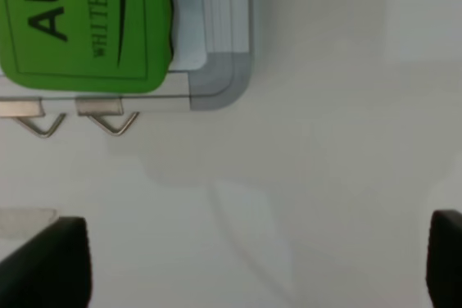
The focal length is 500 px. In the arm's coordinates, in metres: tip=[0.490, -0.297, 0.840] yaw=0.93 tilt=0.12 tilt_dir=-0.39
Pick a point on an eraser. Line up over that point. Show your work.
Eraser: at (79, 4)
Where the gripper would land: (236, 68)
Error right in the image ≈ -0.054 m
Error up in the image ≈ 0.032 m
Image right, in the arm's axes = (cos(yaw), sin(yaw)) = (cos(0.93), sin(0.93)) = (0.598, 0.802)
Image up, in the arm's axes = (-sin(yaw), cos(yaw)) = (-0.802, 0.598)
Move = error right · image right + error up · image up = -0.054 · (0.598, 0.802) + 0.032 · (-0.802, 0.598) = (-0.058, -0.024) m
Target = tip + move = (0.490, -0.297) + (-0.058, -0.024) = (0.432, -0.321) m
Length of the move = √((-0.058)² + (-0.024)²) = 0.063 m
Already lined up (within 0.02 m)? 0.063 ≥ 0.02, so no
